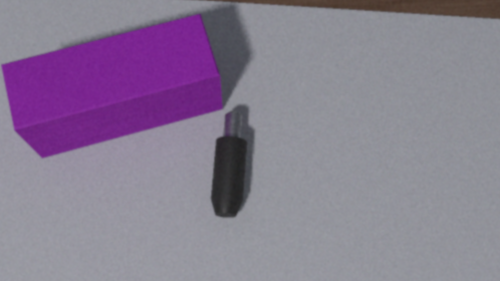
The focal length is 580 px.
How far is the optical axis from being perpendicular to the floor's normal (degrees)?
69
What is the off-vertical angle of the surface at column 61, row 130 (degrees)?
0
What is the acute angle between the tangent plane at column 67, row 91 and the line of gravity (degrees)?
90
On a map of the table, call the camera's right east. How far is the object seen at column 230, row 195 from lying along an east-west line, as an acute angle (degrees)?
86
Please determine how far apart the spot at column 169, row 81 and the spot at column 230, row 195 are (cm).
5
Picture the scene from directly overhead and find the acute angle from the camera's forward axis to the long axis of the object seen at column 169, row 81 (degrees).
71
